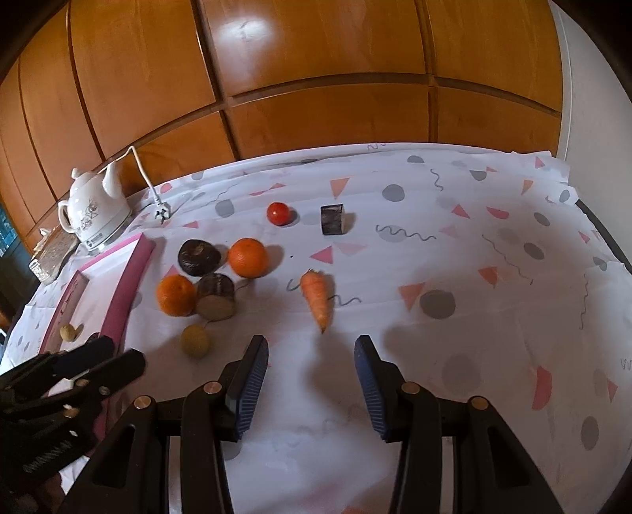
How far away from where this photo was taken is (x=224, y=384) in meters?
0.079

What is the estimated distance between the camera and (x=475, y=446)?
0.143ft

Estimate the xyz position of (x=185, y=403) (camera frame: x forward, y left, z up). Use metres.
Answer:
(0.065, 0.041, -0.042)

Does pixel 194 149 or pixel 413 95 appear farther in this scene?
pixel 194 149

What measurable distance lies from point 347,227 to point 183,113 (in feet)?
1.356

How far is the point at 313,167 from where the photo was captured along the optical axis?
0.385 m

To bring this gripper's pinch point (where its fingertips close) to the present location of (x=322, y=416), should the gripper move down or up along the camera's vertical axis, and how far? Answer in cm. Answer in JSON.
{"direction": "down", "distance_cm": 5.1}

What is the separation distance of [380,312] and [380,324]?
0.43 inches

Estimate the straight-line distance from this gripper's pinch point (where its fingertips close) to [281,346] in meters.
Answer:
0.057

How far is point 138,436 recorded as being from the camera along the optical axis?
4.6 cm

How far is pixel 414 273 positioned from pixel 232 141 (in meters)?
0.426

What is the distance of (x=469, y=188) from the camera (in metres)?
0.268

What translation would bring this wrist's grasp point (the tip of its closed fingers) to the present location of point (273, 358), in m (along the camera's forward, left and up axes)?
(0.042, 0.028, -0.024)

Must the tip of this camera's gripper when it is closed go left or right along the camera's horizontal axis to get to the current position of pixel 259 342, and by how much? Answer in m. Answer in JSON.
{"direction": "left", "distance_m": 0.024}

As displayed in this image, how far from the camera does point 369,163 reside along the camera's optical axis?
366 mm

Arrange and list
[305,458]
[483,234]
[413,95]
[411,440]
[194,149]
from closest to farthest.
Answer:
[411,440] → [305,458] → [483,234] → [413,95] → [194,149]

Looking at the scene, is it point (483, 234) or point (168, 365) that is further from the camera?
point (483, 234)

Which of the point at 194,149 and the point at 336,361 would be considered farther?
the point at 194,149

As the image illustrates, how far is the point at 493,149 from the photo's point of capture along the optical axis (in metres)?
0.341

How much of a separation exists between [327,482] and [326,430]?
0.116 feet

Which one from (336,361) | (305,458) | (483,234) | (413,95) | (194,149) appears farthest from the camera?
(194,149)

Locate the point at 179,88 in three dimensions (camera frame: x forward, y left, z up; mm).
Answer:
(318, 254, 367)

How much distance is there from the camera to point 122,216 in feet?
1.357

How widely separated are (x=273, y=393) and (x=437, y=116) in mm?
498

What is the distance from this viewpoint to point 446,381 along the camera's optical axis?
135mm

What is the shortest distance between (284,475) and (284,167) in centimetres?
43.2

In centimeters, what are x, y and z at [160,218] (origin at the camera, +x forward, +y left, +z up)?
(38.2, 27.6, 10.7)
